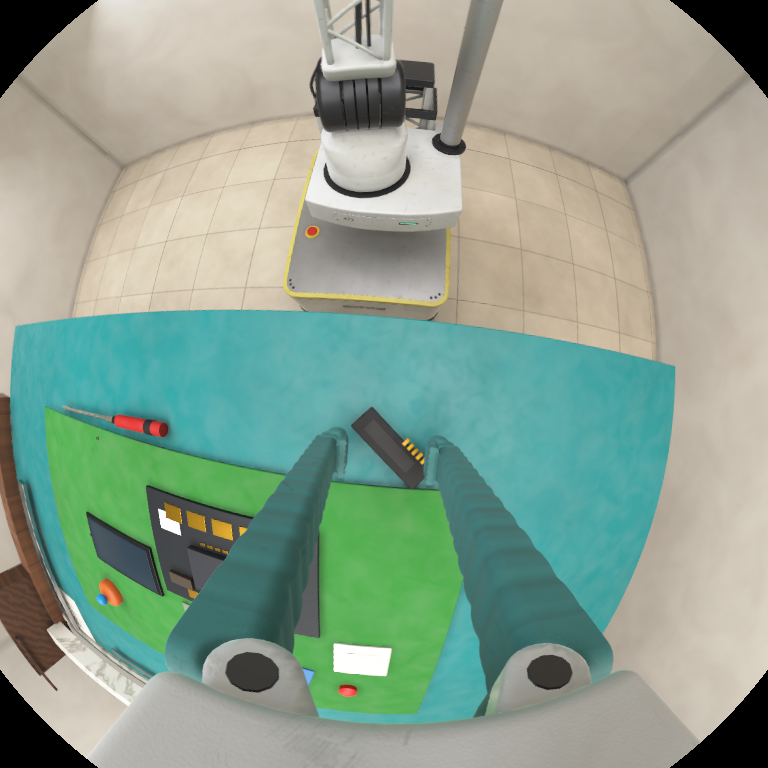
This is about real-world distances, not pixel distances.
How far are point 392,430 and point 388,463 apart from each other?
4.0 cm

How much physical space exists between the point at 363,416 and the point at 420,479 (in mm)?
104

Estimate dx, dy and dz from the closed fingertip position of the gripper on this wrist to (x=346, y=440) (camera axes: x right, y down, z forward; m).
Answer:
(-0.038, -0.021, -0.025)

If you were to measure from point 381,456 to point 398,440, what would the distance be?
0.028 meters

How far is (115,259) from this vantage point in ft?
3.635

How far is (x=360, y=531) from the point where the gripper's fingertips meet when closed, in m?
0.128

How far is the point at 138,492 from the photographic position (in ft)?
1.108

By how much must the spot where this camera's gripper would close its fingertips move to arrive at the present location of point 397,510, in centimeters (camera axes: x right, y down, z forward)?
(1.4, 8.4, 4.5)

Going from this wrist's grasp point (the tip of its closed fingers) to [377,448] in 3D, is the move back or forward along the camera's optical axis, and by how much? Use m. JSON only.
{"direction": "forward", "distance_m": 0.044}

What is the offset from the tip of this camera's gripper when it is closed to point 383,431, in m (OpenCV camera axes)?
(-0.003, -0.018, 0.046)

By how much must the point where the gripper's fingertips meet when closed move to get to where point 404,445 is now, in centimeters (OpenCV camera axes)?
(2.2, -0.1, 4.6)

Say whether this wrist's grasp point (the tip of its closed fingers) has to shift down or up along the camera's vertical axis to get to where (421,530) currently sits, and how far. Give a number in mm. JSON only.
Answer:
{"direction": "down", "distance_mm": 115}

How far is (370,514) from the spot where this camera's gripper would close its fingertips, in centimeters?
10.2

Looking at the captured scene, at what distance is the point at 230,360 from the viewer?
34.9 centimetres

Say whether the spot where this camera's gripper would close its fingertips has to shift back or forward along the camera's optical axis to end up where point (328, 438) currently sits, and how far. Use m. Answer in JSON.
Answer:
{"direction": "back", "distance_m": 0.023}

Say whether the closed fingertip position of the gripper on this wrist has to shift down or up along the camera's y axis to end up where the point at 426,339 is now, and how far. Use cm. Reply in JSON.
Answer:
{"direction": "up", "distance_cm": 12.9}

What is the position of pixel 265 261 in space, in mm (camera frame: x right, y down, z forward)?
(-515, -533, 1105)

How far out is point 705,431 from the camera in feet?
2.368

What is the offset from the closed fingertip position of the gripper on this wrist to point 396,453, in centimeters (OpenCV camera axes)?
(1.2, 0.9, 4.4)

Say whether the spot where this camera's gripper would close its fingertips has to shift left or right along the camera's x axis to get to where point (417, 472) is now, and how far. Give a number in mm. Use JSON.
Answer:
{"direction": "right", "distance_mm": 38}
